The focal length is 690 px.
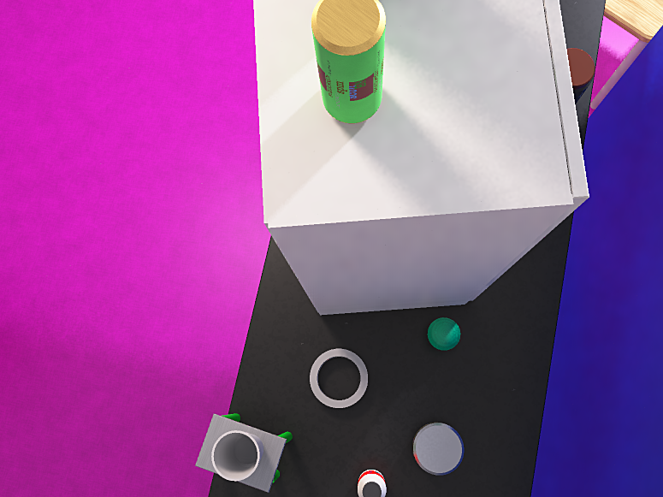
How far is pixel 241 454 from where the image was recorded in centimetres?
106.2

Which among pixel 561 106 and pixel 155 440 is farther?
pixel 155 440

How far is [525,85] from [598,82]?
1.822 meters

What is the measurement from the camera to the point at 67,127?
2.308 metres

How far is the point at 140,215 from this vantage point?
7.316 ft

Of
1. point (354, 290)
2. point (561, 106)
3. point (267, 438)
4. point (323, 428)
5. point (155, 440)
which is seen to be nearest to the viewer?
point (561, 106)

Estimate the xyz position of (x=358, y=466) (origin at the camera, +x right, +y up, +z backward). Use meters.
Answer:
(0.046, -0.377, -1.190)

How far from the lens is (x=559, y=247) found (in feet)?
4.103

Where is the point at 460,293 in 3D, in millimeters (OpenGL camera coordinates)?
(205, -72, -1094)

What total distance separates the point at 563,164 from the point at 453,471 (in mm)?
742

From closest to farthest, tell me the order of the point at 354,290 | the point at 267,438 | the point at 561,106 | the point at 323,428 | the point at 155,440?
the point at 561,106 < the point at 354,290 < the point at 267,438 < the point at 323,428 < the point at 155,440

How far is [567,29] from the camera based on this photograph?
4.391 feet

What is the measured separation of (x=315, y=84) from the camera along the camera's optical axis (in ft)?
2.037

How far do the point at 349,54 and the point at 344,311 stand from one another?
78.1 centimetres

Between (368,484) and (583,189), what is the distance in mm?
666

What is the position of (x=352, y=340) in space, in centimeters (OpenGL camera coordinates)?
(3.7, -16.4, -123.5)

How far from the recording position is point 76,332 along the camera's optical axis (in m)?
2.161

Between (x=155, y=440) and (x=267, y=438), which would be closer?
(x=267, y=438)

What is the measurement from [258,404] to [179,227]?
3.649ft

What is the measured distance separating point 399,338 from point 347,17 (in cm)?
82.1

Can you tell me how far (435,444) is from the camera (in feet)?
3.796

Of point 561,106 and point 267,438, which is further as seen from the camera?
point 267,438

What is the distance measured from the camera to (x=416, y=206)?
592 mm
